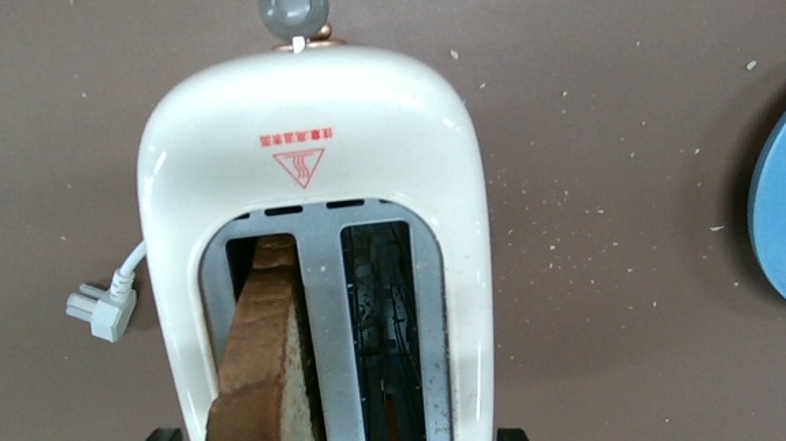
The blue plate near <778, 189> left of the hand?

no

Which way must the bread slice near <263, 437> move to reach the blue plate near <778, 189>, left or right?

right

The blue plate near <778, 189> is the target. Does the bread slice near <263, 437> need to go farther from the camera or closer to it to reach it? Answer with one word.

farther

